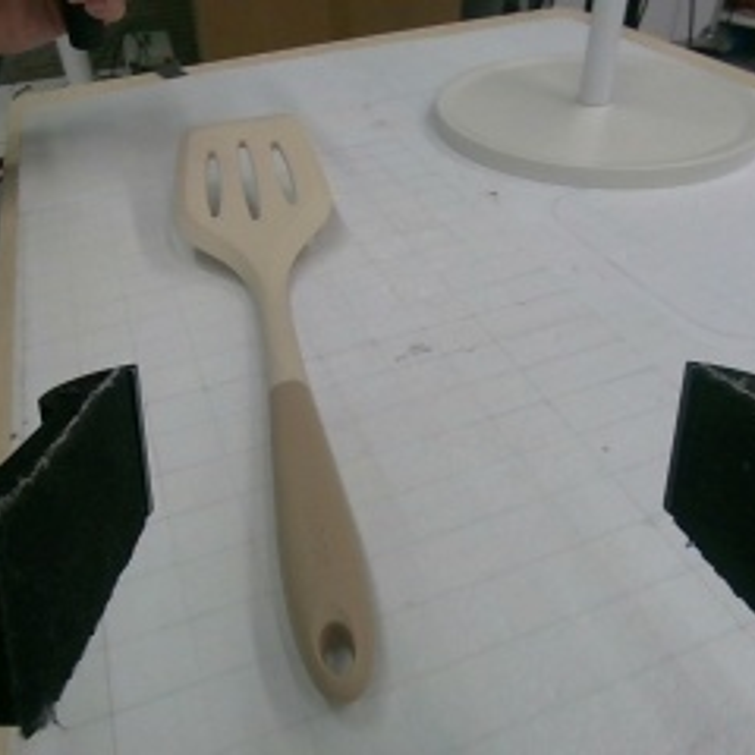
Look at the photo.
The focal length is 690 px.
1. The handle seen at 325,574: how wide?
2.3 cm
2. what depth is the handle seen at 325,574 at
18.6 cm
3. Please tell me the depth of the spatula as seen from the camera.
37.8 cm
